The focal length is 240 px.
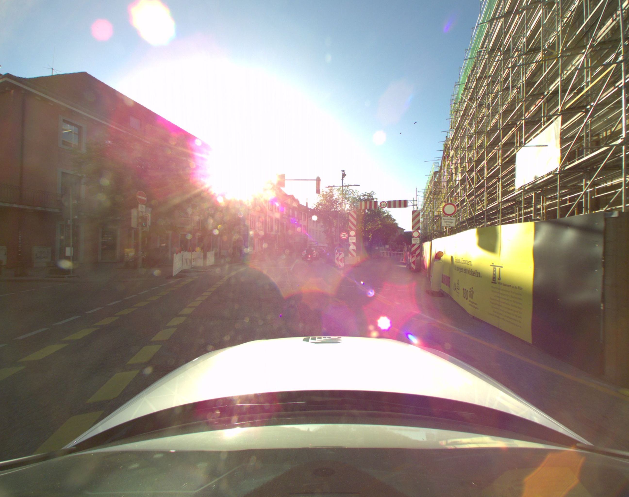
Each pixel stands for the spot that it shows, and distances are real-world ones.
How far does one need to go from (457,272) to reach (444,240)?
95.4 inches

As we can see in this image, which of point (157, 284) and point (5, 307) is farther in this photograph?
point (157, 284)

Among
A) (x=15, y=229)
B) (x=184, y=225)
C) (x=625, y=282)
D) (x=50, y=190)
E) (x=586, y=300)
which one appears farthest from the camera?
(x=184, y=225)

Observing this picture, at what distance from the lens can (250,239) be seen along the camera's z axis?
38.5 meters

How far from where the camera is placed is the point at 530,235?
12.6 ft

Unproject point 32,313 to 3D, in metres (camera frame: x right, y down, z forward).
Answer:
(-6.40, 1.47, 5.26)

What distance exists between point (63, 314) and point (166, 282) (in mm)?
4323

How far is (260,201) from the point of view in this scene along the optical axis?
42.3 metres

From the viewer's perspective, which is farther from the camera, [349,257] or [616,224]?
[349,257]

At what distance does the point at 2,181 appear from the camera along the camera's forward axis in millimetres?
14506

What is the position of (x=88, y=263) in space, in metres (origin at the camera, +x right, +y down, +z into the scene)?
(-17.50, 1.21, 17.91)

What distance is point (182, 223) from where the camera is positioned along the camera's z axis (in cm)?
2584

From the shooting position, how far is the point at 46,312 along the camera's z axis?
5.35m

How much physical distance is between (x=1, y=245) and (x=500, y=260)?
985 inches

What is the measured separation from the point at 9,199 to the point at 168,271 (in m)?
11.2

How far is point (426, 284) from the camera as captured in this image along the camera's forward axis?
9750 mm

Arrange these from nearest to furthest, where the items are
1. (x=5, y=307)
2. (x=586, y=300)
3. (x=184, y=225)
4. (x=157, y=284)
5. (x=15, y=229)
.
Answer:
(x=586, y=300), (x=5, y=307), (x=157, y=284), (x=15, y=229), (x=184, y=225)

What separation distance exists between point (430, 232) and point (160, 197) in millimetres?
35462

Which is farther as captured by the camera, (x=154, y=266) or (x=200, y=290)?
(x=154, y=266)

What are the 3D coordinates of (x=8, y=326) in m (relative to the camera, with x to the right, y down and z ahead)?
(-5.89, 1.49, 4.46)

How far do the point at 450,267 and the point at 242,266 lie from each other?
1399 cm

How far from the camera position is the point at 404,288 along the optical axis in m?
8.74

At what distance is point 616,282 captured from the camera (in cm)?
278
